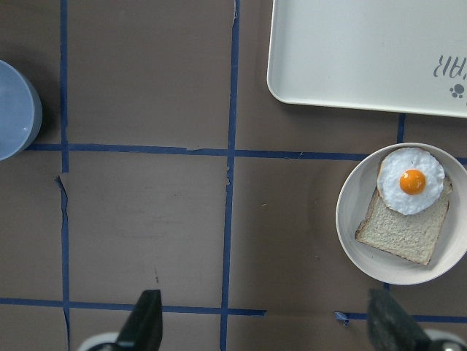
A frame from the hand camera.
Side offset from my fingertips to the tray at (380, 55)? 19 centimeters to the right
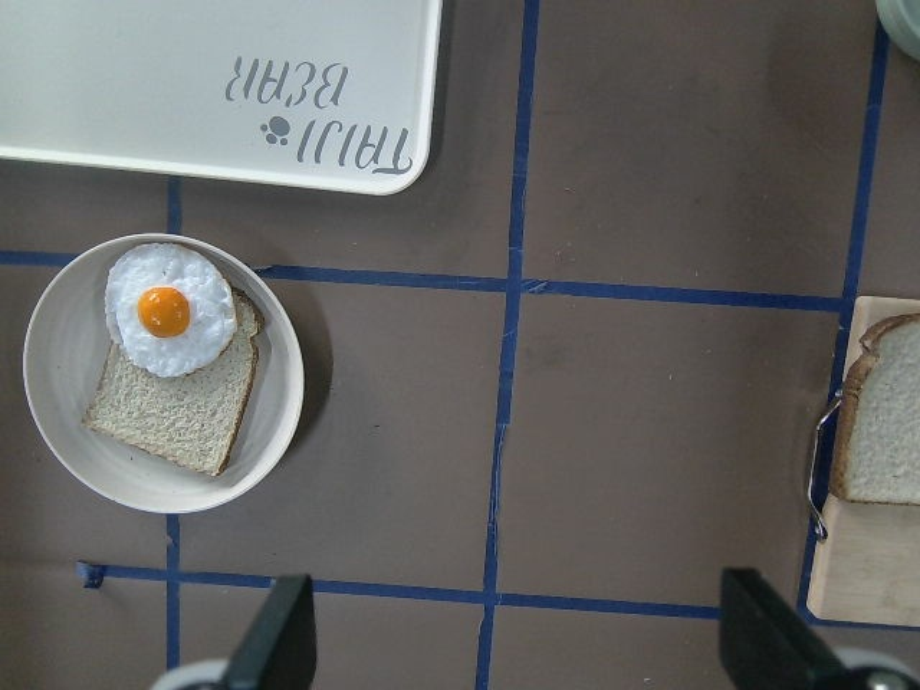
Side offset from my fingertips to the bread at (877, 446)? 27 centimeters to the right
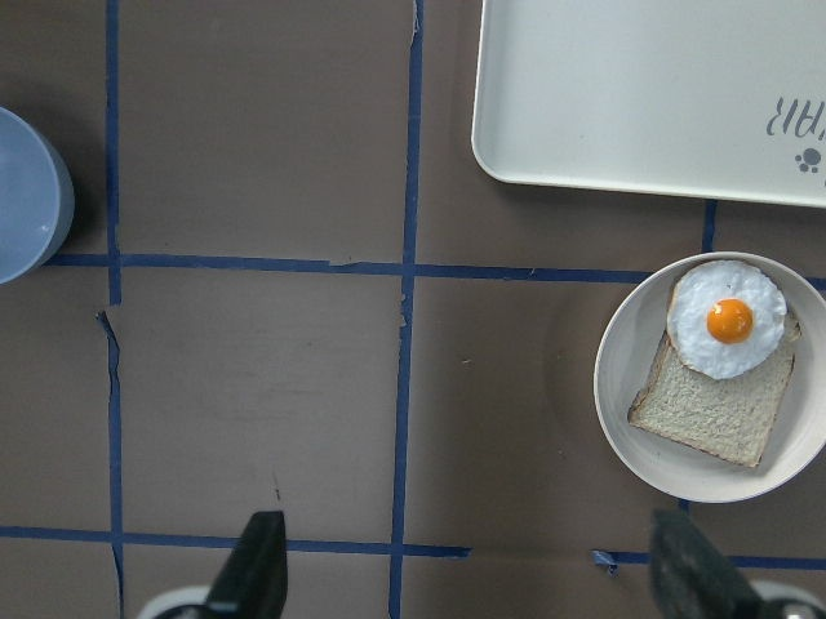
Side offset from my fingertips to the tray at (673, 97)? 19 centimeters to the right
